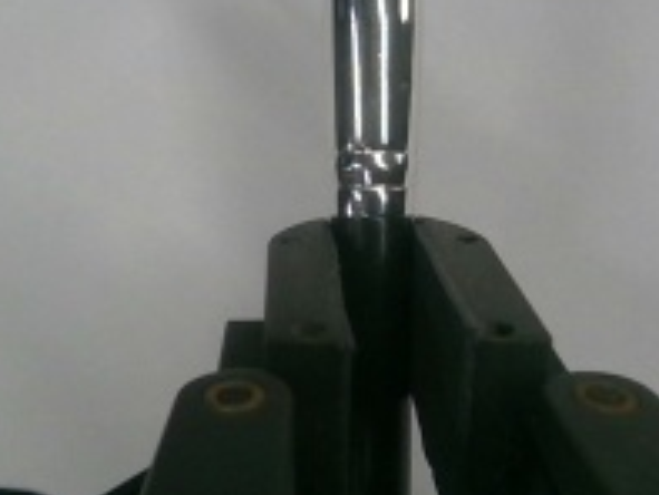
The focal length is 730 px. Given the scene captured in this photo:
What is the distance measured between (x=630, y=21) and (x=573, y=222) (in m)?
0.050

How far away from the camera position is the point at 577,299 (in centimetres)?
14.8

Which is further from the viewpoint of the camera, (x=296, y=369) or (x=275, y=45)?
(x=275, y=45)

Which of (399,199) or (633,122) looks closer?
(399,199)

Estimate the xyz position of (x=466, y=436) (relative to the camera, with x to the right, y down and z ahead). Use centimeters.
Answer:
(1.4, 2.0, 7.6)

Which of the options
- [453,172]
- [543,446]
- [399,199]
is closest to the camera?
[543,446]

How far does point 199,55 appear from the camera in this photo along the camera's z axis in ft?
0.563

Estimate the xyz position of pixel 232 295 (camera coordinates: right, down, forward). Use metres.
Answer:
(-0.021, 0.010, 0.153)

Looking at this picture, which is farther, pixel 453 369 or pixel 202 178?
pixel 202 178

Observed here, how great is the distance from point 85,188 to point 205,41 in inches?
1.78

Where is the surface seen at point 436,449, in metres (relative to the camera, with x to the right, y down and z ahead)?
(0.012, 0.023, 0.083)

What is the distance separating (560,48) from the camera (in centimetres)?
16.5

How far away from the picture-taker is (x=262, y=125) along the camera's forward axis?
0.165 meters

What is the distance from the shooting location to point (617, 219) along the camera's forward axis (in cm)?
15.2

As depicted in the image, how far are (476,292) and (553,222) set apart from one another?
77mm

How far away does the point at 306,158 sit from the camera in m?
0.162

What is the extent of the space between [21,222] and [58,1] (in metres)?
0.058

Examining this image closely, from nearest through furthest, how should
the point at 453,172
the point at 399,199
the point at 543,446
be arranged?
the point at 543,446, the point at 399,199, the point at 453,172

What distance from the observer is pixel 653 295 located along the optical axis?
14.7 cm

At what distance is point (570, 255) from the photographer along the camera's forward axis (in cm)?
15.1

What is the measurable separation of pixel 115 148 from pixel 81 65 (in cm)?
2.5

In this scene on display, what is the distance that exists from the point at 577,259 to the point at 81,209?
0.108 metres

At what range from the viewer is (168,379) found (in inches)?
5.88
